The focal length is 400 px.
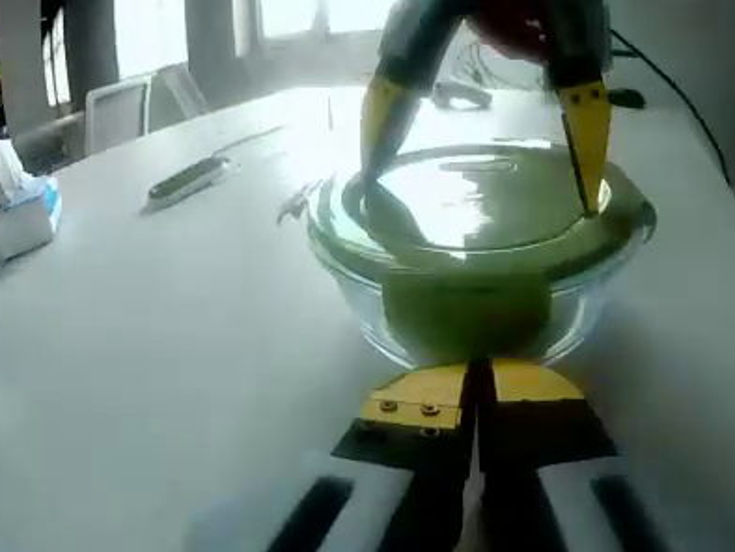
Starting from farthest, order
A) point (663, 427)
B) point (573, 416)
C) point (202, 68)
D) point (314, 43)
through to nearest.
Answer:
point (202, 68) > point (314, 43) > point (663, 427) > point (573, 416)

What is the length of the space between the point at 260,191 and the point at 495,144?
280 mm

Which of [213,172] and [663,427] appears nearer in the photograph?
[663,427]

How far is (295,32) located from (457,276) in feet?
7.064

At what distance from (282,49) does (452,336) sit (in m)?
2.109

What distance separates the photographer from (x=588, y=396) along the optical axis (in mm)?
156

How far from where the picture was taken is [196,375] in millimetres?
204

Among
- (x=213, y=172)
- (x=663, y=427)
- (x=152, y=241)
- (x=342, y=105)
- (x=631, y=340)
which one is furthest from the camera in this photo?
(x=342, y=105)

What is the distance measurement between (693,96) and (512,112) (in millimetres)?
759

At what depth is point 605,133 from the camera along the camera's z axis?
0.453 feet

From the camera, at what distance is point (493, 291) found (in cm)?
12.2

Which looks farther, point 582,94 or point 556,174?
point 556,174

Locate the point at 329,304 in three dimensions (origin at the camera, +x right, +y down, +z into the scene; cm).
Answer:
(-2.4, 1.8, 24.7)

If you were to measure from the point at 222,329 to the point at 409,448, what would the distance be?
0.606ft

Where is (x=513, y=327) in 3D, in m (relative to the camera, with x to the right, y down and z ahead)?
(0.047, 0.018, 0.125)

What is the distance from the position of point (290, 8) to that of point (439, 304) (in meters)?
2.205

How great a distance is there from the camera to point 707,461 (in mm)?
106

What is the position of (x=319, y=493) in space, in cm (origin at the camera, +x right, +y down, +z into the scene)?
(-1.1, 4.1, 6.6)

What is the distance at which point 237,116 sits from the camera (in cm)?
90.6

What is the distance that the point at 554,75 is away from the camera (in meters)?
0.143

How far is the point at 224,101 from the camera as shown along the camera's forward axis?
7.337 ft

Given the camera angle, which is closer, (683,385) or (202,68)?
(683,385)

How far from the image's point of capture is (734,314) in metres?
0.162
